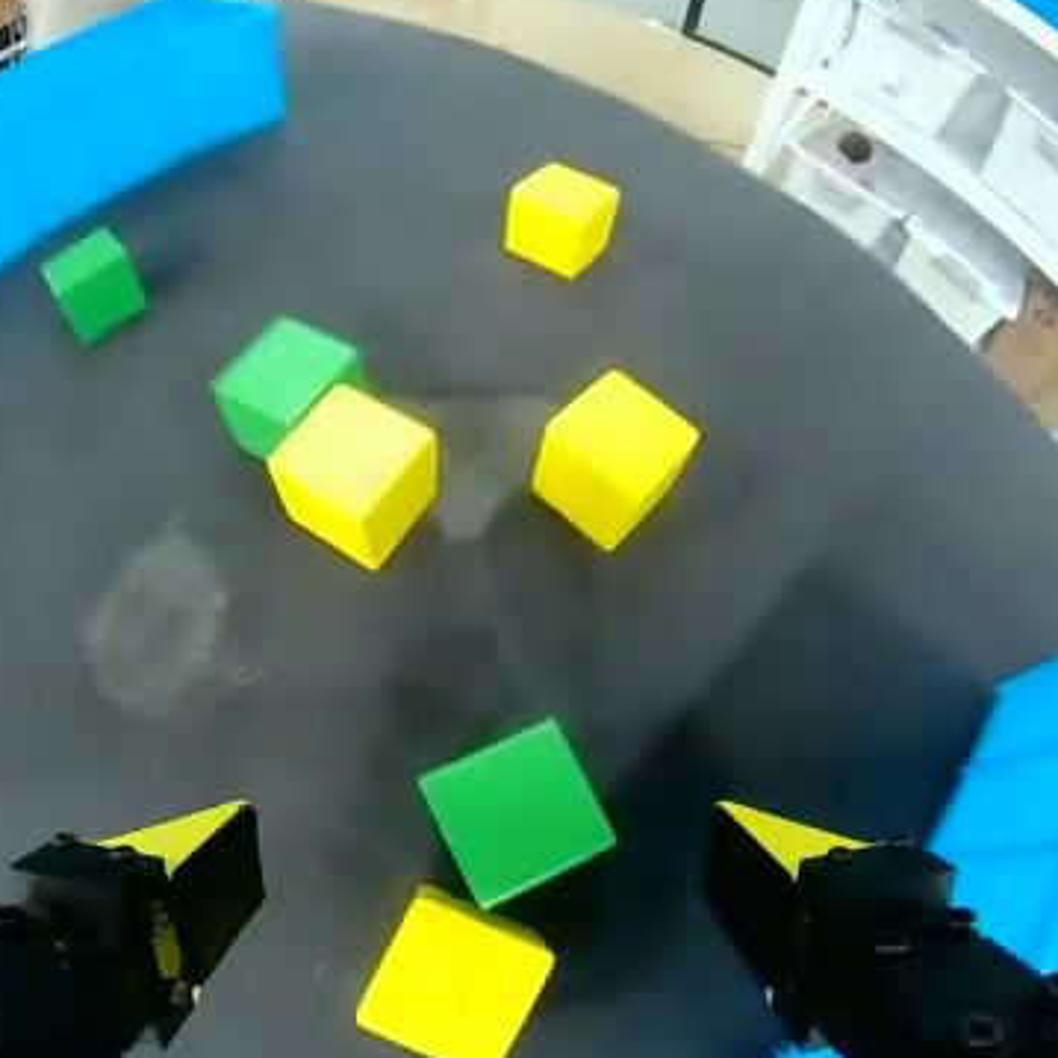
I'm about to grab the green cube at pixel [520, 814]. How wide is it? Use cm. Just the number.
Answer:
2.9
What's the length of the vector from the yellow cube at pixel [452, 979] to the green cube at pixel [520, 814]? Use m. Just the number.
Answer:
0.035
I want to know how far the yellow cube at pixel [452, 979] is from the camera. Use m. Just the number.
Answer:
0.099
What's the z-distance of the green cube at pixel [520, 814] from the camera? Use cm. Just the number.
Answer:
11.3
